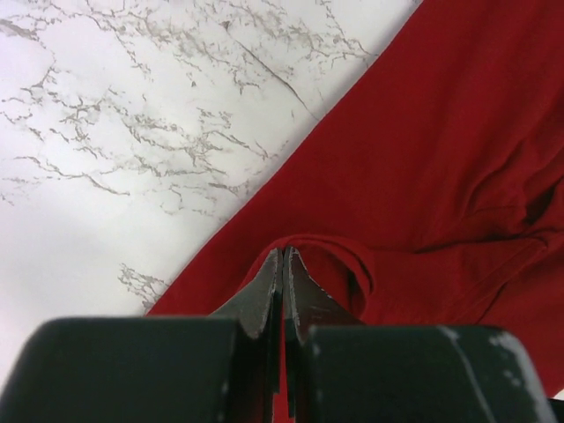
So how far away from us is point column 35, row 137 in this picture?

20.1 cm

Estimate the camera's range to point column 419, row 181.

19.4 cm

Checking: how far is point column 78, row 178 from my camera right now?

20.6 cm

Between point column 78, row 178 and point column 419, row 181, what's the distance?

20.0 cm

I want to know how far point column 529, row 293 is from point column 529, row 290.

0.2 cm

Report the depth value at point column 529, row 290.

20.5 cm

